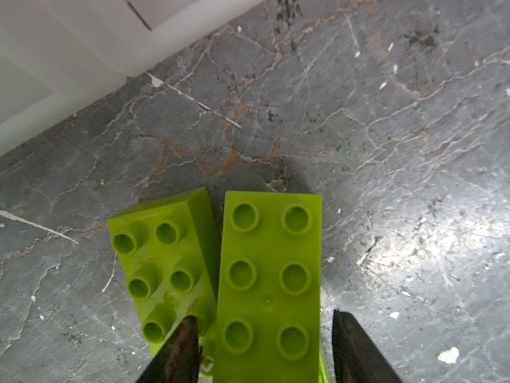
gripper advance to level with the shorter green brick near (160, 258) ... 1.5cm
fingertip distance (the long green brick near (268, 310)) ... 1.5cm
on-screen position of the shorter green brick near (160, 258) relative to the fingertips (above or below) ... Above
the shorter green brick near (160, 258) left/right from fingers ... Left by 3.6cm
